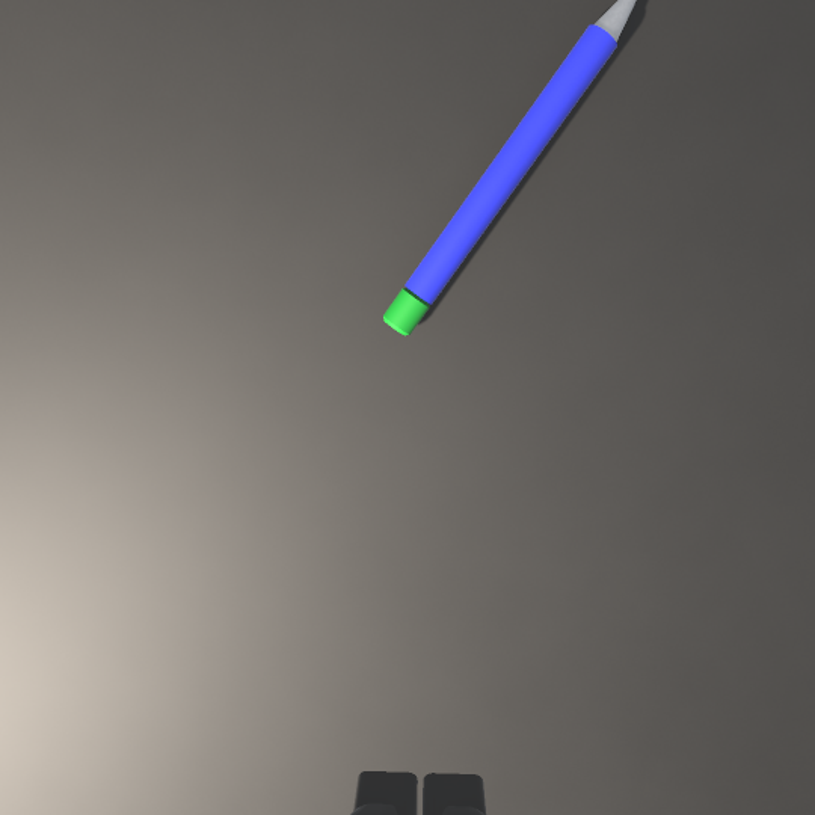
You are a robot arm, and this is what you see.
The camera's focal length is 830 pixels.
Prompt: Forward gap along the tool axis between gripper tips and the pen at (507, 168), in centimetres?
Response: Along the gripper's pointing direction, the pen at (507, 168) lies ahead of the fingertips by 11.9 cm.

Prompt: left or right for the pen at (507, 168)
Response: Compared with the jaws, the pen at (507, 168) is off to the right.

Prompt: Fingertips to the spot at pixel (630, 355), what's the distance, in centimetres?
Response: The spot at pixel (630, 355) lies roughly 14.9 cm from the fingertips.

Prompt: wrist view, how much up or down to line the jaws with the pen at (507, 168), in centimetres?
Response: Looking through the wrist camera, the vertical separation between the gripper's forward line and the pen at (507, 168) is 9.9 cm up.

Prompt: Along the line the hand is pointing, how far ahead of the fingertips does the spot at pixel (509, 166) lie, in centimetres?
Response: Depth-wise, along the approach, the spot at pixel (509, 166) lies in front of the fingers by 11.9 cm.

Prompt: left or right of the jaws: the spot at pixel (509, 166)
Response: Relative to my fingers, the spot at pixel (509, 166) is on my right.

